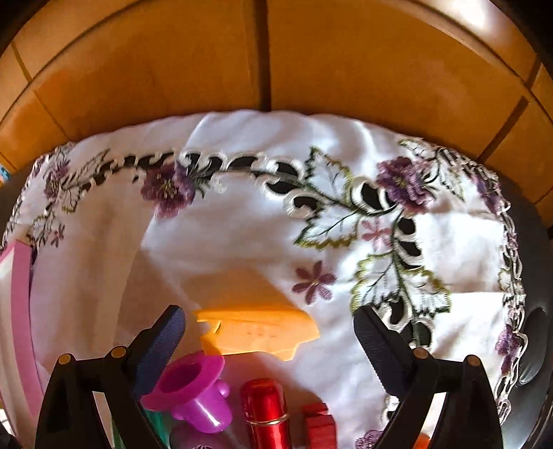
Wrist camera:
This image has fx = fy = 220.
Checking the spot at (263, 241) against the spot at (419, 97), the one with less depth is the spot at (263, 241).
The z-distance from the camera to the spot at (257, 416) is 3.2 inches.
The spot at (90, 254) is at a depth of 5.5 inches.
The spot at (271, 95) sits 9.5 inches from the camera.
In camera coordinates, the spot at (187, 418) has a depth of 2.8 inches.
